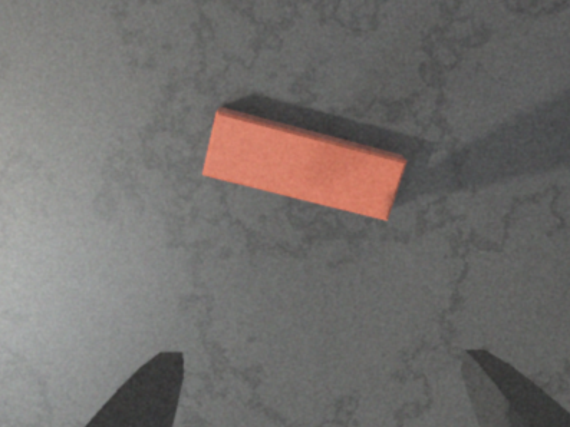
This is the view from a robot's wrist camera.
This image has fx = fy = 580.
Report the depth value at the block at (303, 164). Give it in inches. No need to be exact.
Approximately 9 in.
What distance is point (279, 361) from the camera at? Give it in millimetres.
Approximately 270 mm.
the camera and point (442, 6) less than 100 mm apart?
No.
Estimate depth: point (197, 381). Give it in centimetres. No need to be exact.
Approximately 27 cm.
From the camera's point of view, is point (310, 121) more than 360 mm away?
No.
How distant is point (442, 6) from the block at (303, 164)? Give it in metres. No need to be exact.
Approximately 0.08 m.
